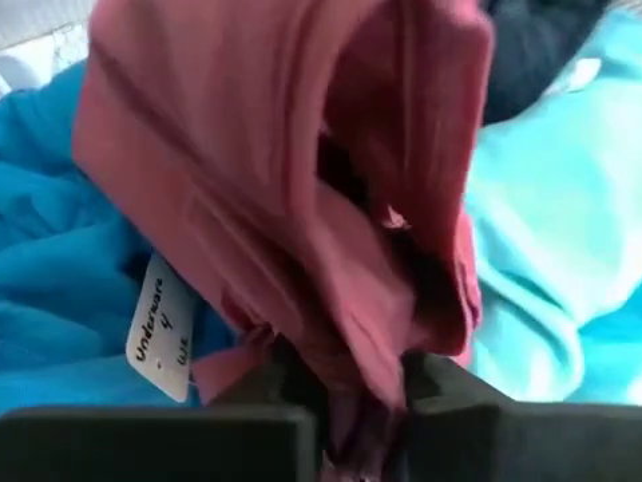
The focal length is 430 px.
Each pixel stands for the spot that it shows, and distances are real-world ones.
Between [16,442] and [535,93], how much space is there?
21.7 cm

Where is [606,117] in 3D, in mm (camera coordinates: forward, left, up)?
(186, -117, 51)

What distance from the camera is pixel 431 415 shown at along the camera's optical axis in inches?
2.33

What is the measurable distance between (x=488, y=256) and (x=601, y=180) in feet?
0.176

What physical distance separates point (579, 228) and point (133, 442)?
183mm

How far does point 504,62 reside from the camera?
192 mm

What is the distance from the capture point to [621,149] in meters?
0.184

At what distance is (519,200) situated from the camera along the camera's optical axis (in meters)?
0.180

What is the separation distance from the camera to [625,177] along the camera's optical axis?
0.594 feet

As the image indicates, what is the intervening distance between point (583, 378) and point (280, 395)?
18.2 centimetres

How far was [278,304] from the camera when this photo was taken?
0.085 m

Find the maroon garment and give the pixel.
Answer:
(298, 201)

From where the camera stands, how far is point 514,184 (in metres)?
0.182

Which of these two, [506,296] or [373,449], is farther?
[506,296]

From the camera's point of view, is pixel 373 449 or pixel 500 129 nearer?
pixel 373 449

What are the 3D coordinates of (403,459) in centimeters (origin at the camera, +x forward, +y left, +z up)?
(7.2, -1.3, -3.6)

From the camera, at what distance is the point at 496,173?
0.183 meters
